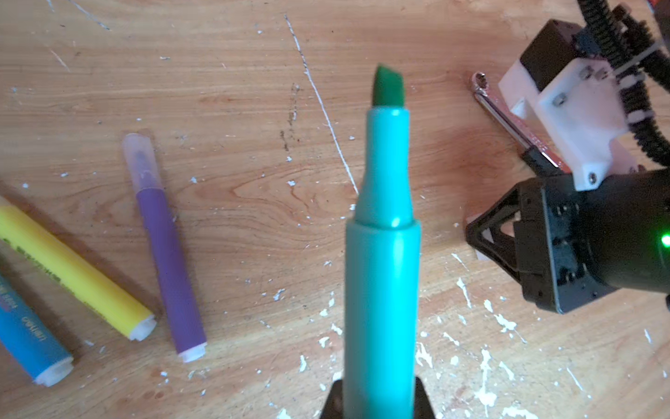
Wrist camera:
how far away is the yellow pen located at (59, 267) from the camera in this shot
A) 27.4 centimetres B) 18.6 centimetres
B
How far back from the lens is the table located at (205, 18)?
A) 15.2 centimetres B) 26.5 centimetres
B
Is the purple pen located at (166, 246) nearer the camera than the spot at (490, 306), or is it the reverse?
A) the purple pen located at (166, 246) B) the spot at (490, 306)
A
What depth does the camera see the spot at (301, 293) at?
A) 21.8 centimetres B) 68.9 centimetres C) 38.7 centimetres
A
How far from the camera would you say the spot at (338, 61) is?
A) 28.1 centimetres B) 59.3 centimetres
A
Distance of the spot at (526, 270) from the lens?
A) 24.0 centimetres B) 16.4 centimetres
B
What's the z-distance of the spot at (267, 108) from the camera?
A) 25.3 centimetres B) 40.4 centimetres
A
